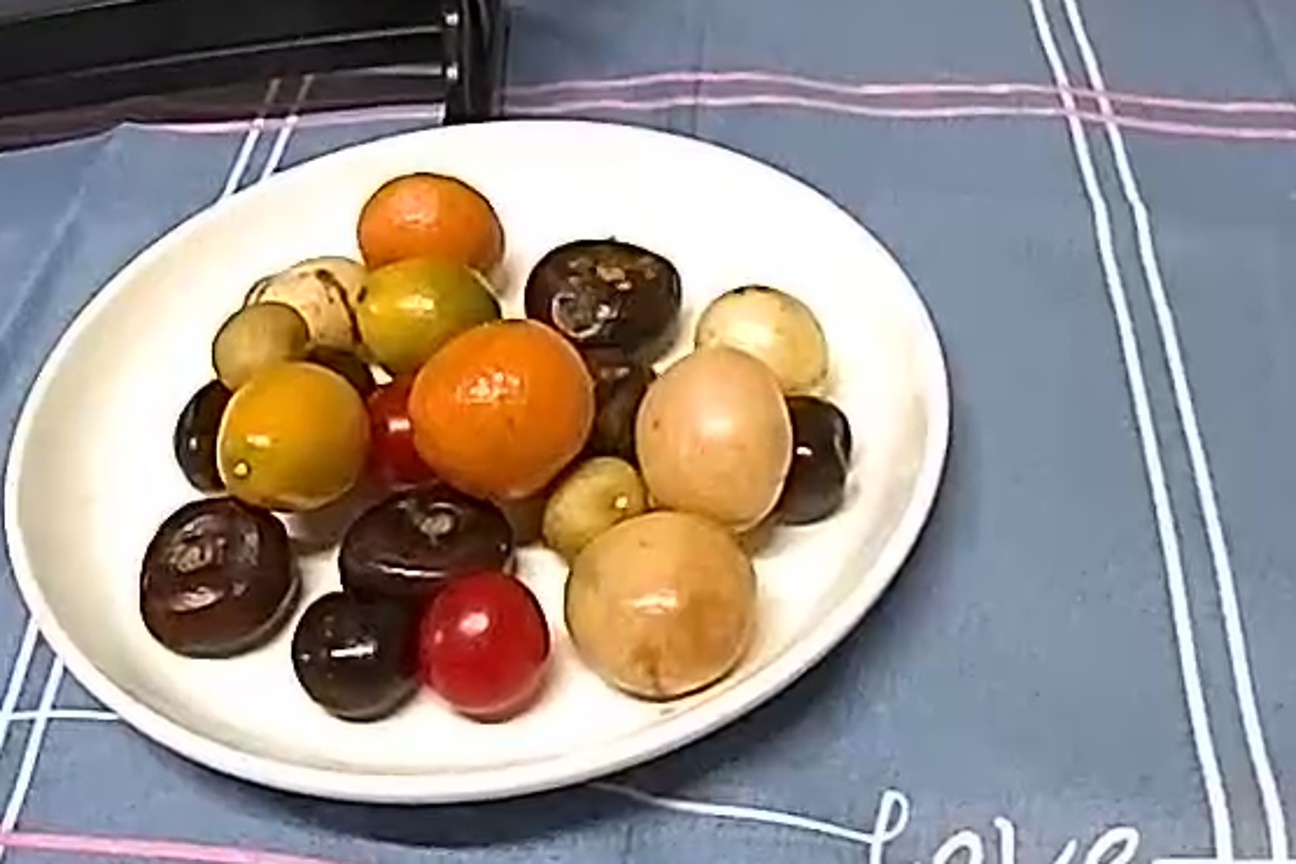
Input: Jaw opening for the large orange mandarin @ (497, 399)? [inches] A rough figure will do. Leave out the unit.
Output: 2
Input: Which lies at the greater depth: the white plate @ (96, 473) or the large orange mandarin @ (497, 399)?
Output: white plate
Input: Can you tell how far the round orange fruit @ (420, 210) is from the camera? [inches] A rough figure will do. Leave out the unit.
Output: 16
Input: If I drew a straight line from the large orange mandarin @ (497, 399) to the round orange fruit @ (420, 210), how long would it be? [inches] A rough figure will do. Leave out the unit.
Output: 4
